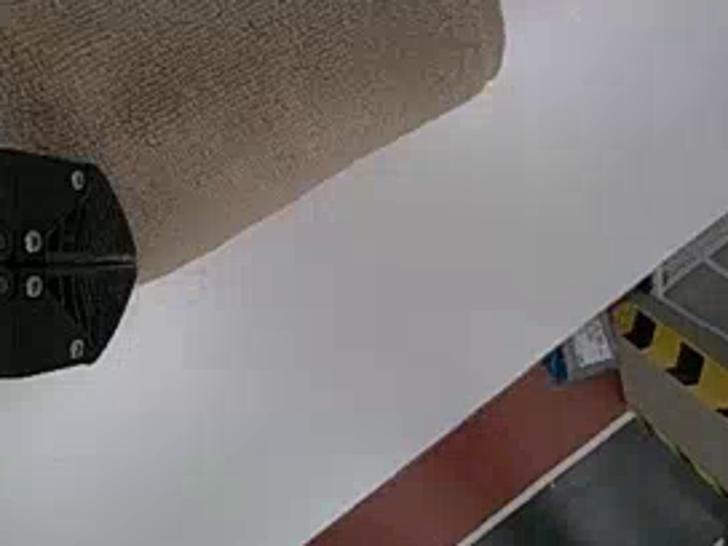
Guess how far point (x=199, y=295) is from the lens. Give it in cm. 27.4 centimetres
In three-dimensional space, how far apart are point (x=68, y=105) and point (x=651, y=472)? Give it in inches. 146.8 inches
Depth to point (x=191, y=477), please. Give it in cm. 34.3 centimetres
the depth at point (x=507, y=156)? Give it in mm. 319 millimetres
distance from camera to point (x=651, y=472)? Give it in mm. 3300 millimetres
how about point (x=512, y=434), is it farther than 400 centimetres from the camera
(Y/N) N
